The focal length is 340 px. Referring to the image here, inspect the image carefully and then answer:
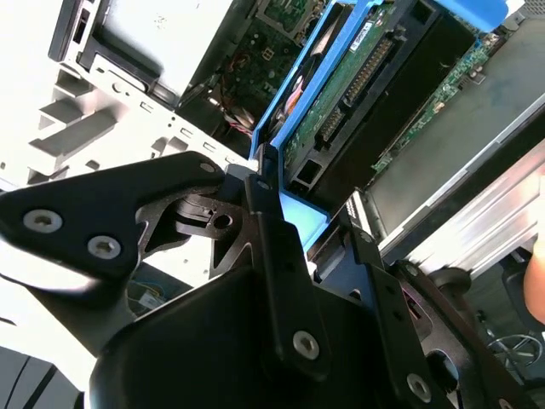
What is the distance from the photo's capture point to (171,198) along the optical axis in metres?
0.10

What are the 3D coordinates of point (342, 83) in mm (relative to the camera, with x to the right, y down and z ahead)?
(26, -43, 122)

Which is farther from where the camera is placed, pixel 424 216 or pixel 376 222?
pixel 376 222

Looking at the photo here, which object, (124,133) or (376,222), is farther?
(124,133)

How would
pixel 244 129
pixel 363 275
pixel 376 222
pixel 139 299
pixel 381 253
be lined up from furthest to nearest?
pixel 139 299, pixel 376 222, pixel 381 253, pixel 244 129, pixel 363 275

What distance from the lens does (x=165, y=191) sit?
3.61 inches

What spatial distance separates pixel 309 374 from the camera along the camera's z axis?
0.201 feet

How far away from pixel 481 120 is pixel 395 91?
29.0cm

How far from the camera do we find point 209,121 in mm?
322

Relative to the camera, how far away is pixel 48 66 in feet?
1.43

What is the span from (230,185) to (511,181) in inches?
19.80

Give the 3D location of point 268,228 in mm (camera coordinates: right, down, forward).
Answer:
(-1, 7, 93)

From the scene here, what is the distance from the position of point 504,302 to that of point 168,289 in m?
1.65

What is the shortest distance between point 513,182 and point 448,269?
0.17m

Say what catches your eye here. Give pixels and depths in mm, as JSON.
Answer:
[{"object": "disk", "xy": [358, 76], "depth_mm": 113}]

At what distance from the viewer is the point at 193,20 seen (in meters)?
0.25

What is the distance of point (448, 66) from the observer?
0.10m

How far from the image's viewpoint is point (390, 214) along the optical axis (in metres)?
0.39
